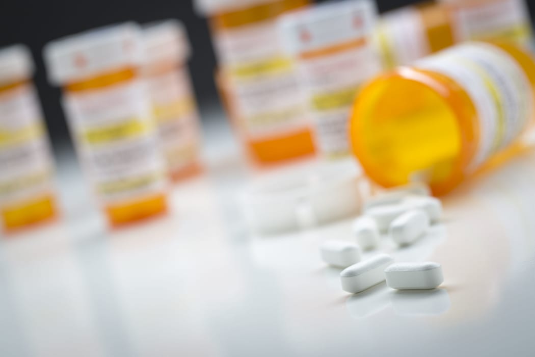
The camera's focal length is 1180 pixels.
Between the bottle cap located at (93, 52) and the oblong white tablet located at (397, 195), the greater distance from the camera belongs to the bottle cap.
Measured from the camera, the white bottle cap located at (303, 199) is 392 millimeters away.
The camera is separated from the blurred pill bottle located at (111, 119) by 442 millimeters.
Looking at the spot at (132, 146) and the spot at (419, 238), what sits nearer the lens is the spot at (419, 238).
